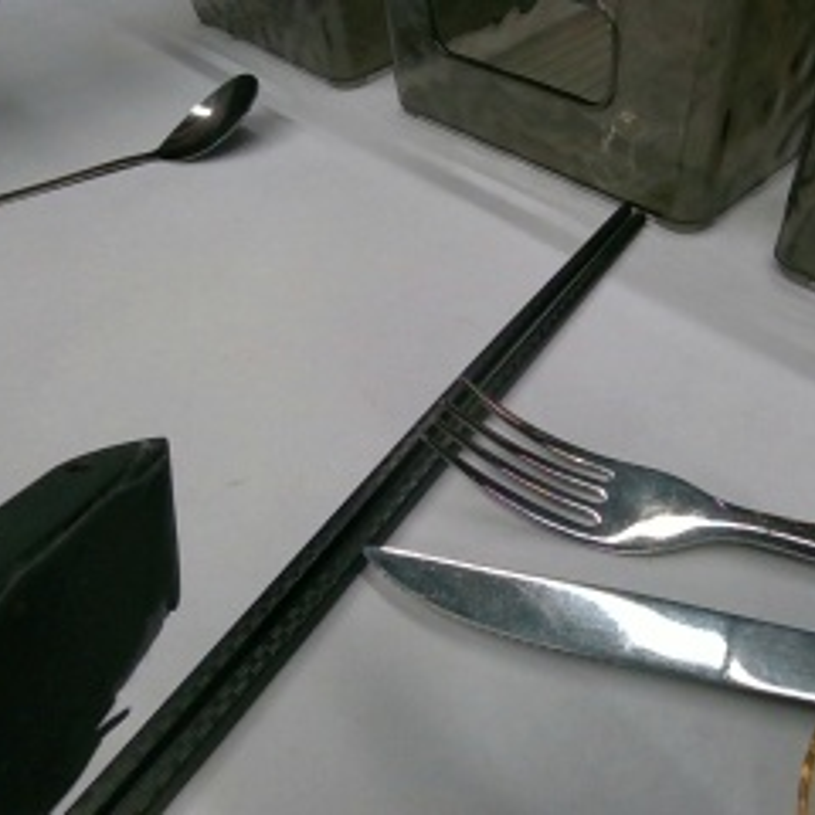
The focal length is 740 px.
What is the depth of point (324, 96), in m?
0.327
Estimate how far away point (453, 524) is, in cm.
16.8
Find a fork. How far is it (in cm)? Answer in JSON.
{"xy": [592, 497], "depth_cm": 16.8}
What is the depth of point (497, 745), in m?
0.135
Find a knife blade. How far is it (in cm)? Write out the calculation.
Location: (602, 623)
Endpoints: (630, 663), (643, 597)
Apparent size = √((643 − 630)² + (663 − 597)²) = 67 px
Physical size ≈ 1.3 cm
Depth = focal length × physical size ÷ apparent size = 740 × 1.3 ÷ 67 = 14.4 cm
